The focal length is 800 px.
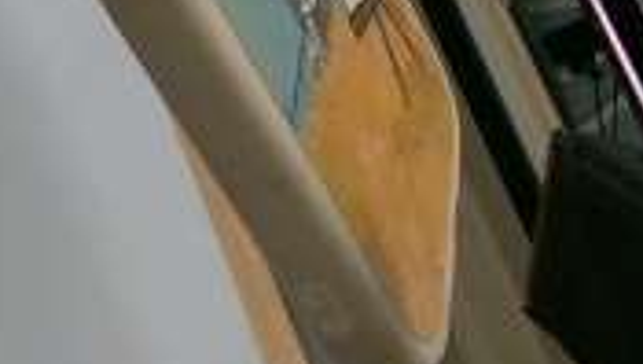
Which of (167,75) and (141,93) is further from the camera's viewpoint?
(141,93)

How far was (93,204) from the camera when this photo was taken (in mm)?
353

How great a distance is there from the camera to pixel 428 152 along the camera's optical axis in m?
0.14

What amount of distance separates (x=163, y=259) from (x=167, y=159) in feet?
0.21

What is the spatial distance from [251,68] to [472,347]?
146.1 centimetres

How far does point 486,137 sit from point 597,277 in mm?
1040

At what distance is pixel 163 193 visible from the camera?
0.41 meters

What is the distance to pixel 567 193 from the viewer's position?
99 mm

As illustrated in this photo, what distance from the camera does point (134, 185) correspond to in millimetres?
392

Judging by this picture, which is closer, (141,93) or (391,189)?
(391,189)

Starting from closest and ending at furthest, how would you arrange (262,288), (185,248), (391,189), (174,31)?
(174,31) → (391,189) → (185,248) → (262,288)

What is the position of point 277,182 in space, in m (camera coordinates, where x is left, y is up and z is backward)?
(0.006, 0.000, -0.095)

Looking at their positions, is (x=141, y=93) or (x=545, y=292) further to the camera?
(x=141, y=93)

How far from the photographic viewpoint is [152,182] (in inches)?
16.05

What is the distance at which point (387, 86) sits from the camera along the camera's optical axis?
0.417ft

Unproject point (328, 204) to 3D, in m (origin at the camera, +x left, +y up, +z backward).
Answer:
(0.000, -0.003, -0.099)

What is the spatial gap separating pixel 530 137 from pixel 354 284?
1327 mm

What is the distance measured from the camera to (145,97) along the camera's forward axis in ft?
1.43

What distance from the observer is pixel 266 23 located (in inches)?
3.78

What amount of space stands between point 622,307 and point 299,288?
0.04 m

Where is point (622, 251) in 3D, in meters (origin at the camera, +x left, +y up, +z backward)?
(-0.030, -0.007, -0.091)

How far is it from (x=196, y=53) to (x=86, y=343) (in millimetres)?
257

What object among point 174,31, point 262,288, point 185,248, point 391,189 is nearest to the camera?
point 174,31
